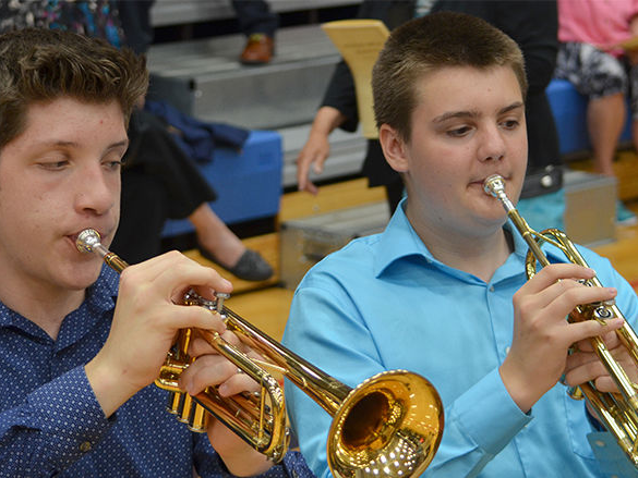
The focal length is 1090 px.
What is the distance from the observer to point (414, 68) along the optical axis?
6.59ft

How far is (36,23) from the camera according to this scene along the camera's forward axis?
3.68 m

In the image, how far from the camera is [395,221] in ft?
6.68

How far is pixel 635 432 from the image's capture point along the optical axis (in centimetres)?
169

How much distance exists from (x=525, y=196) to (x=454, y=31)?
1241 millimetres

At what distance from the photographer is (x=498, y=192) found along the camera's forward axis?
6.16 feet

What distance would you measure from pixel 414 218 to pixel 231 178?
284 centimetres

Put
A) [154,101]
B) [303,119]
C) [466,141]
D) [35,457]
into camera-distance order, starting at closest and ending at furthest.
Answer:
[35,457] < [466,141] < [154,101] < [303,119]

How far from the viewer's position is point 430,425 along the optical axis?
156cm

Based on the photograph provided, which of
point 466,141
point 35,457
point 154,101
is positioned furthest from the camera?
point 154,101

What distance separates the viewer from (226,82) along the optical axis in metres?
5.34

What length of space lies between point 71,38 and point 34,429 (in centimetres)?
65

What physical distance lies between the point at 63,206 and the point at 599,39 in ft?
15.7

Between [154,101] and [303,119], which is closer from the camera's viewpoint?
[154,101]

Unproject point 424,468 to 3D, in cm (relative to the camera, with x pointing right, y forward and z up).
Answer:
(15, 155, -33)

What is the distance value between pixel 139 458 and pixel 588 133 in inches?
187

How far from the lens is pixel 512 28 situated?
3.19 meters

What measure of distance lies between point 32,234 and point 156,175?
2.63m

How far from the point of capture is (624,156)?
636 cm

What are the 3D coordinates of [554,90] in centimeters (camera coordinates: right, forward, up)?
(127, 586, 80)

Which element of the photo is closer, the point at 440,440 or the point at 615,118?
the point at 440,440

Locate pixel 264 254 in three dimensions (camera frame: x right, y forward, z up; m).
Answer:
(-0.24, 4.89, -0.07)

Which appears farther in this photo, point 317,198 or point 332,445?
point 317,198
